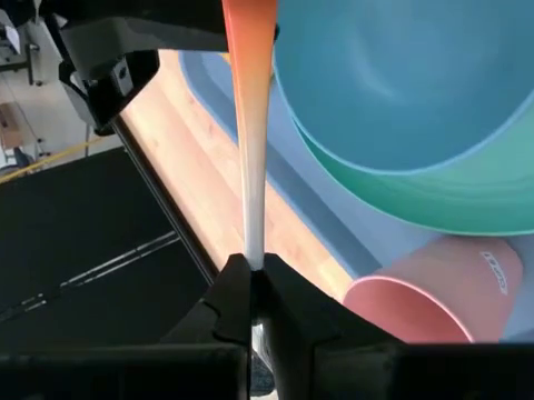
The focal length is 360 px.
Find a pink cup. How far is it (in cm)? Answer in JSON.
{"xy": [437, 299], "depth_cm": 17.7}
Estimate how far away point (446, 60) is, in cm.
22.6
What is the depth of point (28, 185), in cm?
246.6
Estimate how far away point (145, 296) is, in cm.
223.9
